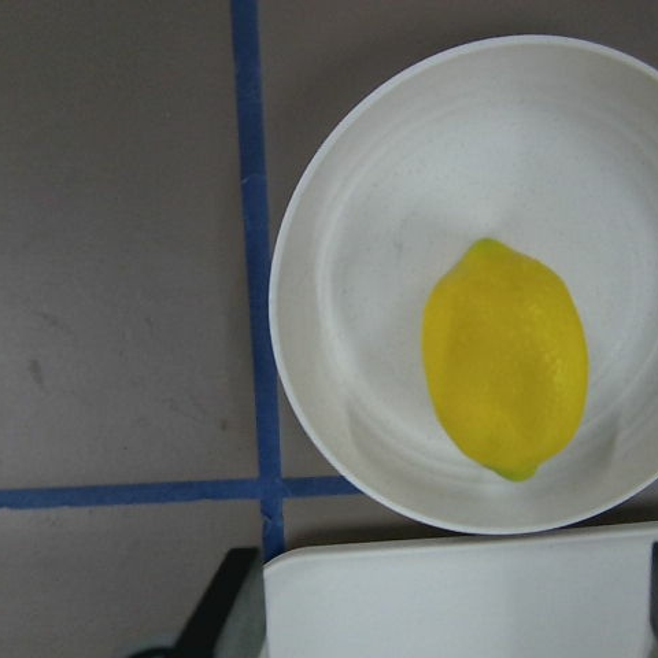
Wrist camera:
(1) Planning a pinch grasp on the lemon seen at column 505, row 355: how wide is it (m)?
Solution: 0.063 metres
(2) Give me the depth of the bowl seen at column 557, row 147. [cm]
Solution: 25.8 centimetres
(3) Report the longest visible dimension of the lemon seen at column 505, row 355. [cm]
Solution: 9.1 centimetres
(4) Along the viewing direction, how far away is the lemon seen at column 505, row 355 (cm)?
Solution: 22.7 centimetres
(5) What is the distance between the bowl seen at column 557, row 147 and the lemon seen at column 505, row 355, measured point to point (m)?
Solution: 0.092 metres
